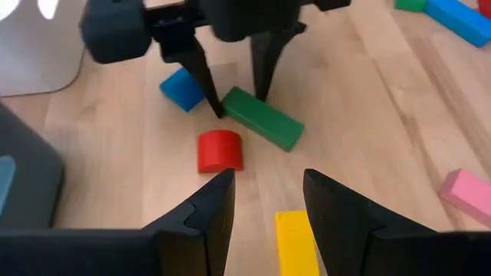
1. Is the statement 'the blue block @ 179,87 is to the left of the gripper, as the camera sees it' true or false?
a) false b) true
b
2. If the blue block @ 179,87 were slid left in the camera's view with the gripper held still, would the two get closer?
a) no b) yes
a
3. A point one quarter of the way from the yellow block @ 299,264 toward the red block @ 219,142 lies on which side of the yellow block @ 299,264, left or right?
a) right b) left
b
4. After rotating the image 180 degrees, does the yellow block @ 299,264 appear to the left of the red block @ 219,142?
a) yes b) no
a
